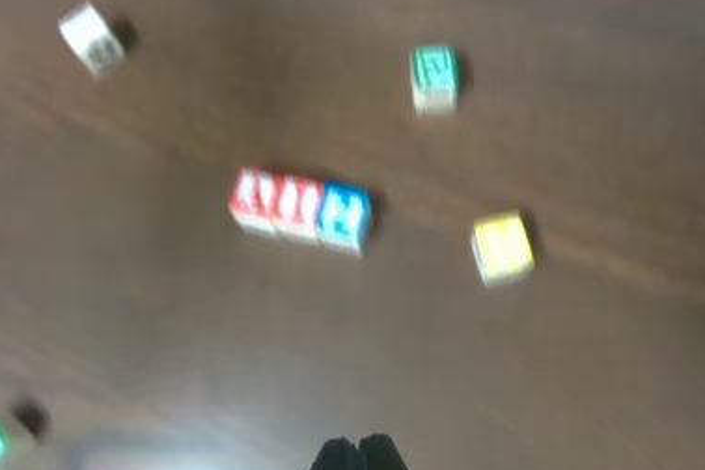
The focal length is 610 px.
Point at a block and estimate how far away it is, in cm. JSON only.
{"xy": [500, 247], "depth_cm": 38.3}
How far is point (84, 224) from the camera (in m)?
0.447
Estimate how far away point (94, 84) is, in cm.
48.1
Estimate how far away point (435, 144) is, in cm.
44.0
